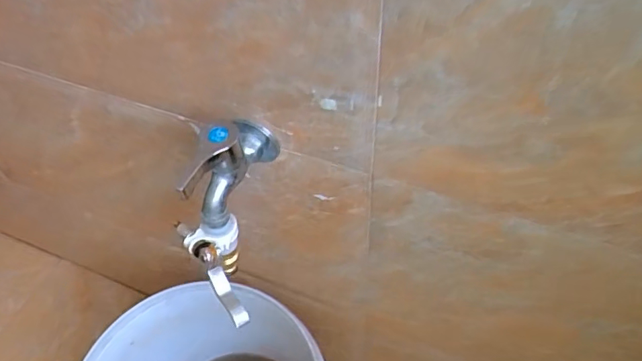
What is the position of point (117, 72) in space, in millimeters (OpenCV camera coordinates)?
(-172, -92, 424)

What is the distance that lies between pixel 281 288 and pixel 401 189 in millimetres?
324

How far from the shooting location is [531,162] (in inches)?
12.20

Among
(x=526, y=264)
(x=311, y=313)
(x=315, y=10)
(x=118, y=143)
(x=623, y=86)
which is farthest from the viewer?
(x=311, y=313)

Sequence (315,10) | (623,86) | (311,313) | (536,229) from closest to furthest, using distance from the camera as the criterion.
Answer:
(623,86), (315,10), (536,229), (311,313)

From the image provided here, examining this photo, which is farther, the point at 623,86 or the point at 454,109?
the point at 454,109

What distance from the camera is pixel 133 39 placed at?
1.252ft

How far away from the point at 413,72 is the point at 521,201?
122mm

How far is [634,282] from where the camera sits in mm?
356

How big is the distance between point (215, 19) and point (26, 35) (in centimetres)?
22.1

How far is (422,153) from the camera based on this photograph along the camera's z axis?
34.7 centimetres

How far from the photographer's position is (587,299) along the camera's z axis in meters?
0.395

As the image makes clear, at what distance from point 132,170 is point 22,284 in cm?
61.0

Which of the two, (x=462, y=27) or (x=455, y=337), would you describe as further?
(x=455, y=337)

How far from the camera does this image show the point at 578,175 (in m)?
0.304

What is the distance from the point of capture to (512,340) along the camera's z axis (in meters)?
0.498

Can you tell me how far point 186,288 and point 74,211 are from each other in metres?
0.261

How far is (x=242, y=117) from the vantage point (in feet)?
1.317

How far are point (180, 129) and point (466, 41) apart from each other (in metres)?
0.282

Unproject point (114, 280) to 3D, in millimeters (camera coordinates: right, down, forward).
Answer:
(-400, 193, 972)

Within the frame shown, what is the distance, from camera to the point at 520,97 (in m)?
0.280

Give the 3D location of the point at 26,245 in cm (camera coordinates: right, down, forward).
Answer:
(-60.6, 13.5, 103.3)

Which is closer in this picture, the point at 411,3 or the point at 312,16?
the point at 411,3
